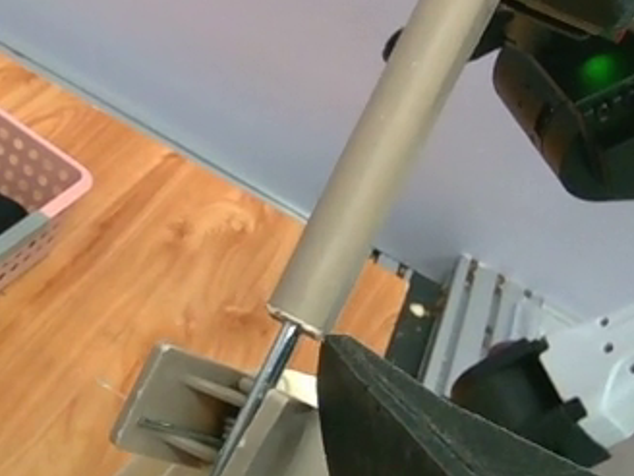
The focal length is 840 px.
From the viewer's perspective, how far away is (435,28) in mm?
143

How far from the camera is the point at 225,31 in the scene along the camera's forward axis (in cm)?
83.5

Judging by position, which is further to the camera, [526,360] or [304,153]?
[304,153]

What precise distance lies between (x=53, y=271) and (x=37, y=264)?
1.4cm

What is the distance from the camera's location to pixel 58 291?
61.7 centimetres

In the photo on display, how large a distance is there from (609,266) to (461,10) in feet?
2.488

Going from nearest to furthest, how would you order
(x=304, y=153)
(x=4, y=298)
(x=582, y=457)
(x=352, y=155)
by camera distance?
1. (x=352, y=155)
2. (x=582, y=457)
3. (x=4, y=298)
4. (x=304, y=153)

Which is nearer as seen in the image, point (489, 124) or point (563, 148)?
point (563, 148)

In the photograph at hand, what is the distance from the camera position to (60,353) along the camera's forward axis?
57.6cm

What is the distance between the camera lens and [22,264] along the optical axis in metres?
0.587

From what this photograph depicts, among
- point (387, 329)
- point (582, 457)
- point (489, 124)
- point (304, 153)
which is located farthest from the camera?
point (304, 153)

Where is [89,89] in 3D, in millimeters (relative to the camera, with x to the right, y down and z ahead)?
(-253, -166, 904)

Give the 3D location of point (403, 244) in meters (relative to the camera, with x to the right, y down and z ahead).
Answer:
(0.084, 0.007, 0.906)

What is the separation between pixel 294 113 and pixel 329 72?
5.8 cm

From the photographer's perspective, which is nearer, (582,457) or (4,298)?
(582,457)

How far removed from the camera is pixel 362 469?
11.8 centimetres

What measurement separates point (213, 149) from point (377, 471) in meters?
0.816

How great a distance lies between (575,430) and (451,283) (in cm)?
34.1

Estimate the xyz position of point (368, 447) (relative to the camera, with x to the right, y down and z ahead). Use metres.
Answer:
(0.006, 0.028, 0.115)

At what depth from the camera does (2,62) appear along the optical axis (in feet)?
2.598

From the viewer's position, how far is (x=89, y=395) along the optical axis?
562mm

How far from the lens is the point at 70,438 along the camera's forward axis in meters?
0.532
